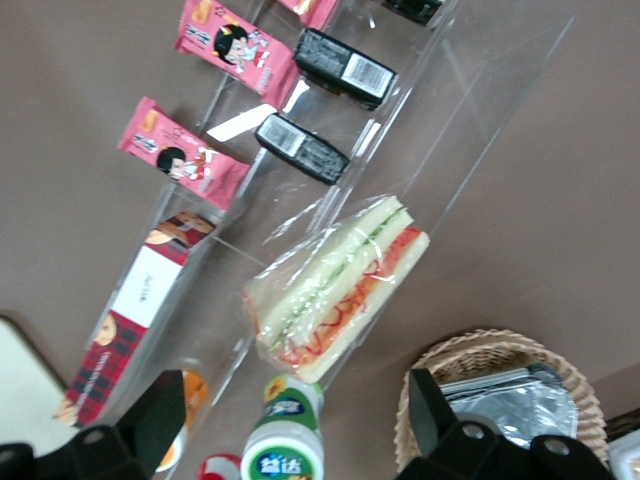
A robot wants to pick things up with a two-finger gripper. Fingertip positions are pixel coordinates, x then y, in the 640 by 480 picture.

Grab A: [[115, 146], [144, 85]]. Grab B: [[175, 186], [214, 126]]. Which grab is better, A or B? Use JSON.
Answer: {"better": "B", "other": "slips"}

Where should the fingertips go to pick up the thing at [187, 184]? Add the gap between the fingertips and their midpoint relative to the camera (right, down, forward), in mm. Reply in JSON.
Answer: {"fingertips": [[177, 184], [208, 125]], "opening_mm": 70, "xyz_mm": [-138, -89, 402]}

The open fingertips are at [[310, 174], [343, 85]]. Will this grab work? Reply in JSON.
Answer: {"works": false, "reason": "finger_hits_object"}

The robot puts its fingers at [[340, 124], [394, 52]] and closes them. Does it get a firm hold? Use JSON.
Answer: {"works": true}

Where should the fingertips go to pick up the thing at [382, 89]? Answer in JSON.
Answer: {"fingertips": [[329, 107], [358, 43]]}

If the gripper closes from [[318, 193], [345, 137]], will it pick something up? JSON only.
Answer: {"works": false, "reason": "blocked"}

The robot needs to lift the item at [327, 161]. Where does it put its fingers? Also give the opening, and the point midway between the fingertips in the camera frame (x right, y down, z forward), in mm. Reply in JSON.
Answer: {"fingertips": [[289, 177], [320, 122]], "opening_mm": 52, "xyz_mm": [-16, -75, 321]}

